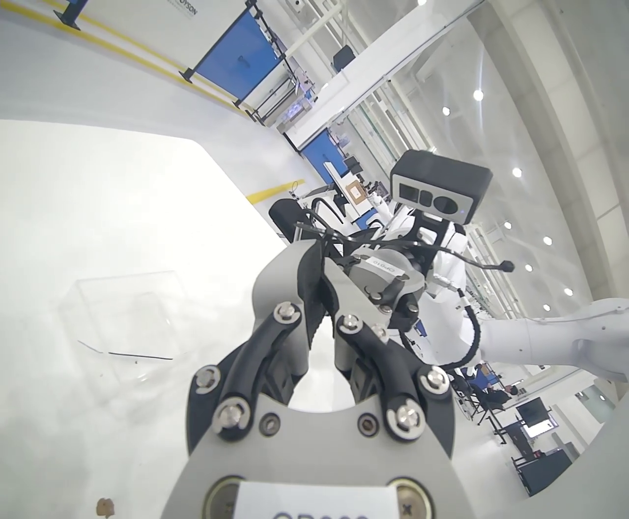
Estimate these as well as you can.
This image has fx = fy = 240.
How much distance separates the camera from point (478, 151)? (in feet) approx. 14.4 ft
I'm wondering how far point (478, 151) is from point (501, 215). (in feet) approx. 4.7 ft
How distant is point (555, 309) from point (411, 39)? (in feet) approx. 18.9 ft
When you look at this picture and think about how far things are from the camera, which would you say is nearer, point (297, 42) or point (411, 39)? point (411, 39)
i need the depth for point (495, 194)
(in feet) approx. 15.2 ft
